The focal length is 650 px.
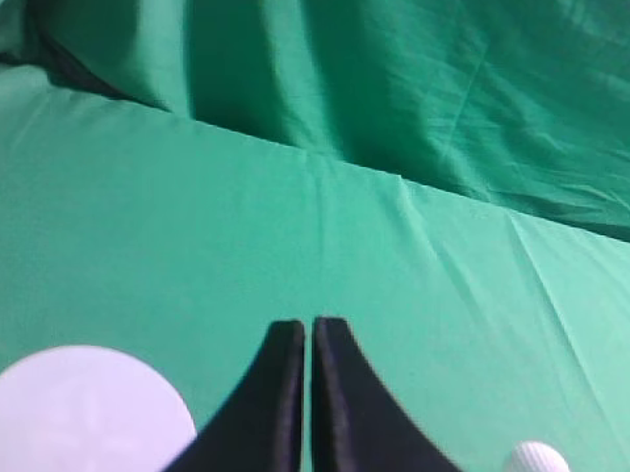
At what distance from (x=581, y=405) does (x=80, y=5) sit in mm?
564

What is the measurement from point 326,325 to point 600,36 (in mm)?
639

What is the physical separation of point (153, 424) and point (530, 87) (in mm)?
519

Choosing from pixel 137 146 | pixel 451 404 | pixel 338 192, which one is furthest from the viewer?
pixel 338 192

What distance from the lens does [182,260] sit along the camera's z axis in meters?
0.49

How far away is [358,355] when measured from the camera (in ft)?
0.34

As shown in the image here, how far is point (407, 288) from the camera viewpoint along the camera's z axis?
0.56 m

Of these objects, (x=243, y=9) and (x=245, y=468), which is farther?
(x=243, y=9)

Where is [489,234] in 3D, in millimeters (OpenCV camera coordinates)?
(181, -2, 676)

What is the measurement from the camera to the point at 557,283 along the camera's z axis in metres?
0.64

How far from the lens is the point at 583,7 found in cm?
62.7

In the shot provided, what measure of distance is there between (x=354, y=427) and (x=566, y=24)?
0.65m

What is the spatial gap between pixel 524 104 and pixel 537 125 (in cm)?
3.2

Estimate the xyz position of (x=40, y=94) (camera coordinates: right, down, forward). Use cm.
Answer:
(-27.1, -14.0, 62.8)

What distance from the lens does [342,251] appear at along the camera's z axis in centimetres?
57.0

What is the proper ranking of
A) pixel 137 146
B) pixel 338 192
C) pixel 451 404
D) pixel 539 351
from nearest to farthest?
1. pixel 451 404
2. pixel 539 351
3. pixel 137 146
4. pixel 338 192

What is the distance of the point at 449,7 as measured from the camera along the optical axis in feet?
2.07

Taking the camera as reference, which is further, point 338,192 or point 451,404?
point 338,192

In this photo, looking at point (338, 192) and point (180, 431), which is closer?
point (180, 431)

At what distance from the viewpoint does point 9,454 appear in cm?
32.2

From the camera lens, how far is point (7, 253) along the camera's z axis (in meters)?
0.44

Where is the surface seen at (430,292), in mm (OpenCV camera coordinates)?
(99, 48, 561)

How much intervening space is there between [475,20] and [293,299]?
0.34 m
